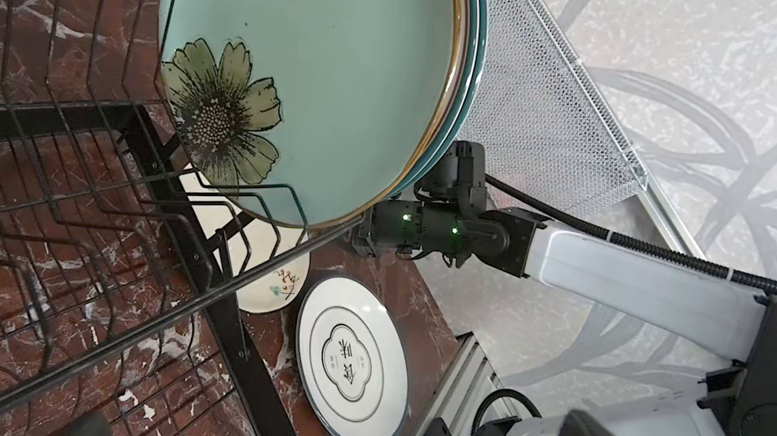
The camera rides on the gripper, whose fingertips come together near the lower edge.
> what correction lines the end effector up with the pale teal plate seen at (315, 11)? horizontal and vertical
[centimeters]
Adjust 1.1 cm left and 5.4 cm up.
> How far away along the pointing direction is the pale teal plate seen at (315, 11) from the gripper fingertips (centimeters)?
About 19.5 cm along the axis.
